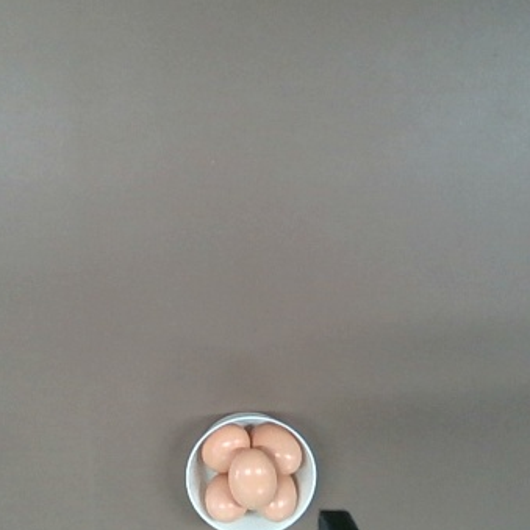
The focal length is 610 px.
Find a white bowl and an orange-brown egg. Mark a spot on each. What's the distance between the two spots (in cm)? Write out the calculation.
White bowl: at (252, 526), depth ≈ 56.1 cm
Orange-brown egg: at (224, 441), depth ≈ 54.4 cm
Difference in the image plane ≈ 8.7 cm
Depth difference = 56.1 - 54.4 = 1.7 cm
Total distance = √(difference in the image plane² + depth difference²) = √(8.7² + 1.7²) = 8.9 cm
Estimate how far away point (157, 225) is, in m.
0.56
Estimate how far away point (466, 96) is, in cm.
53.3
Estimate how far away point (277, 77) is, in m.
0.53
